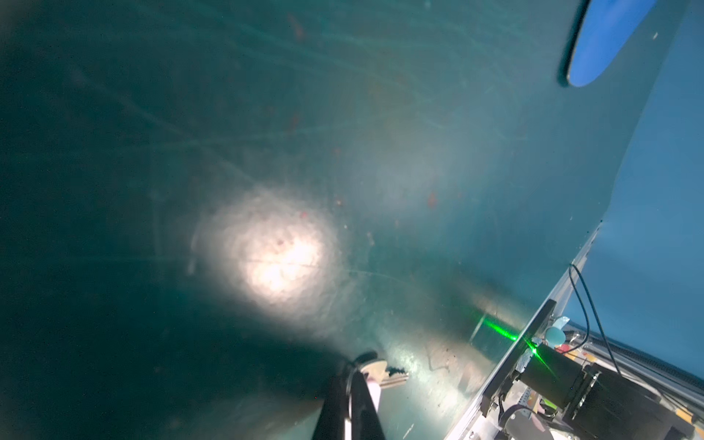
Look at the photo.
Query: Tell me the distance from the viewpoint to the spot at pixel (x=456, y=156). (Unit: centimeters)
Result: 9.3
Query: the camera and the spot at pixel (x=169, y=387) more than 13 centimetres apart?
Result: No
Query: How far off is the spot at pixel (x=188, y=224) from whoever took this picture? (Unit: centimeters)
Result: 4.6
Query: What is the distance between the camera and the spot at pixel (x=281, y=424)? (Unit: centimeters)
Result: 8.3
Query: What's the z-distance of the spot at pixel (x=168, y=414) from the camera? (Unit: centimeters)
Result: 5.7
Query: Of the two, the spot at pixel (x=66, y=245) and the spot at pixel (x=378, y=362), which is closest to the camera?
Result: spot at pixel (x=66, y=245)
